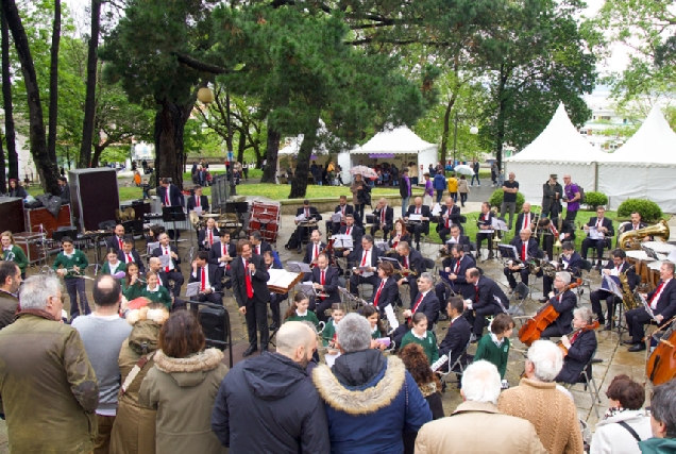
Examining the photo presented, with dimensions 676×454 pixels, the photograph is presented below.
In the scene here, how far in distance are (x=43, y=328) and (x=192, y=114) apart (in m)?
38.1

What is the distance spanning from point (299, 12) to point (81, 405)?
442 inches

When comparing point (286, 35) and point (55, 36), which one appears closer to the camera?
point (286, 35)

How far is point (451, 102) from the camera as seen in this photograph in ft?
126

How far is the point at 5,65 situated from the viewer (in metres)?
18.9

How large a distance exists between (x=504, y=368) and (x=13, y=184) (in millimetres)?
17344

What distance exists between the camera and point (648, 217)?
56.5 feet

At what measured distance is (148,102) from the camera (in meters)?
17.6

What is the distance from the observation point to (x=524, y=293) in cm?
889

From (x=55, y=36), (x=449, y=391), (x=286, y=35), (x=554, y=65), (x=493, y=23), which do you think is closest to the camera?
(x=449, y=391)

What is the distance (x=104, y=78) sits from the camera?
16.1 meters

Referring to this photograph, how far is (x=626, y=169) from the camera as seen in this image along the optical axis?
22.3 m

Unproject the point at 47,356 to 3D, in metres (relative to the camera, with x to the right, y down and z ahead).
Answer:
(-1.78, 0.79, 3.47)

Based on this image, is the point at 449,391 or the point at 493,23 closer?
the point at 449,391

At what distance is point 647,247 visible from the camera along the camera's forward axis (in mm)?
9930

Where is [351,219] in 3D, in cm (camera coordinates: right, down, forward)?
(29, -16, 1255)

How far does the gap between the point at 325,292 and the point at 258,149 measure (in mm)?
36563

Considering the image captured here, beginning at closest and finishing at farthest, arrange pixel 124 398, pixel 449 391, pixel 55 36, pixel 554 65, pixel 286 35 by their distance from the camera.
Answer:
pixel 124 398 < pixel 449 391 < pixel 286 35 < pixel 55 36 < pixel 554 65

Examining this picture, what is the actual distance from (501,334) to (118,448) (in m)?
3.83

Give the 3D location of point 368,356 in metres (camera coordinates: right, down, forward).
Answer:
(0.18, 0.77, 3.37)

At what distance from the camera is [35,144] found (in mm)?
17031

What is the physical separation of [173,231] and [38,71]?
1612 cm
